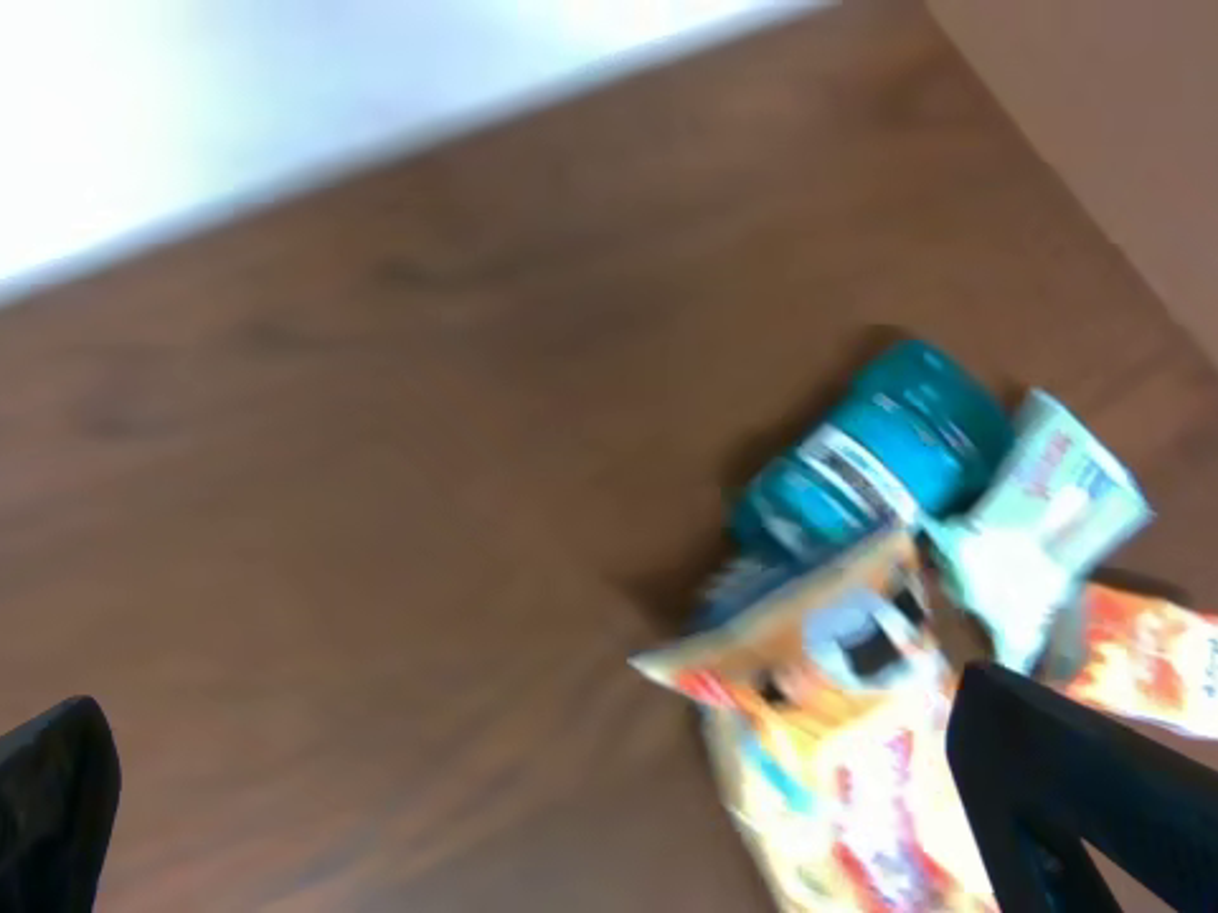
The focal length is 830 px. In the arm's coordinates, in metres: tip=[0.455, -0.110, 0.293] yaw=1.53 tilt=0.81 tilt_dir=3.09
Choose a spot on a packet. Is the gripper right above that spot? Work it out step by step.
Packet: at (1163, 670)
Spot straight below the gripper: (500, 775)
Error right in the image ≈ 0.301 m
Error up in the image ≈ 0.046 m
Image right, in the arm's axes = (cos(yaw), sin(yaw)) = (cos(1.53), sin(1.53)) = (0.041, 0.999)
Image up, in the arm's axes = (-sin(yaw), cos(yaw)) = (-0.999, 0.041)
Move = error right × image right + error up × image up = 0.301 × (0.041, 0.999) + 0.046 × (-0.999, 0.041) = (-0.034, 0.303) m
Target = tip + move = (0.455, -0.110) + (-0.034, 0.303) = (0.421, 0.193) m
Length of the move = √((-0.034)² + 0.303²) = 0.305 m
Lined up (within 0.02 m)? 0.305 ≥ 0.02, so no
